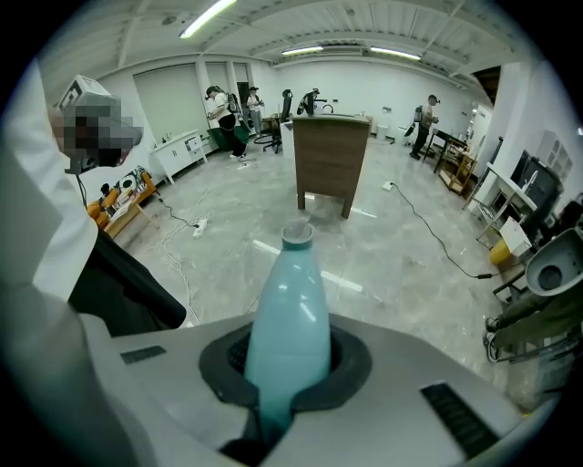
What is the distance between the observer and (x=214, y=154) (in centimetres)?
295.8

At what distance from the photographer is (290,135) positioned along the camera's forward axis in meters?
1.849

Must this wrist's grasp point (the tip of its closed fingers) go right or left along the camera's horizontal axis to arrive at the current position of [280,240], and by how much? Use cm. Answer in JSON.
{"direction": "left", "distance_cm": 7.5}

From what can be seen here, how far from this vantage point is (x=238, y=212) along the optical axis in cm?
130.5

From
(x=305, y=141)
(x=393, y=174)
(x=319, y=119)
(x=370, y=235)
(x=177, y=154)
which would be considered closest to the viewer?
(x=319, y=119)

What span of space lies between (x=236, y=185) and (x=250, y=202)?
51.4 centimetres

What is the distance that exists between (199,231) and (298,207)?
964mm

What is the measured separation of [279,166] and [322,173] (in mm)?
1283

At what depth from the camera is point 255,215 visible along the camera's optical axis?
1.254m

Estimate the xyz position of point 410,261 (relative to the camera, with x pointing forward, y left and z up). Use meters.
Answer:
(0.830, -0.895, -0.167)

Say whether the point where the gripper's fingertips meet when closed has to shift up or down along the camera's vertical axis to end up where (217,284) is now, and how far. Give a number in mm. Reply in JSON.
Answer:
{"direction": "down", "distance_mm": 255}

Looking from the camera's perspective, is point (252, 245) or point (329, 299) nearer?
point (329, 299)

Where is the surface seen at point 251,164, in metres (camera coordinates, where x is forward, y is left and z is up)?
(2.108, 0.657, 1.256)

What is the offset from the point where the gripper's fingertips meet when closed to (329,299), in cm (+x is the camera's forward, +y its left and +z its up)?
(63.8, -23.1, -29.9)

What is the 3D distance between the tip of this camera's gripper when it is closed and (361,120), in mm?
921

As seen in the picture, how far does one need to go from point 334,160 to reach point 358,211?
1.890 feet

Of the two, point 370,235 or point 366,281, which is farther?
point 370,235

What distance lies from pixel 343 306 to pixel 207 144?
411.8cm

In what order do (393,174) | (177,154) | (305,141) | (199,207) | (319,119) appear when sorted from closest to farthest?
(319,119)
(305,141)
(199,207)
(393,174)
(177,154)

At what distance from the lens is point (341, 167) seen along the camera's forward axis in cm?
83.0

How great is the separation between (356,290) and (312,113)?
4.337ft

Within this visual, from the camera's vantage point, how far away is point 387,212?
1.170 m

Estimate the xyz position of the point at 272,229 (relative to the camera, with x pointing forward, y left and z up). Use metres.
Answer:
(1.128, 0.149, 0.079)

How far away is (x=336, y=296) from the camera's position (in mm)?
751

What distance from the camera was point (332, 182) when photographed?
94.6cm

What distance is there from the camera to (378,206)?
4.029ft

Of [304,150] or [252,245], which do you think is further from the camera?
[252,245]
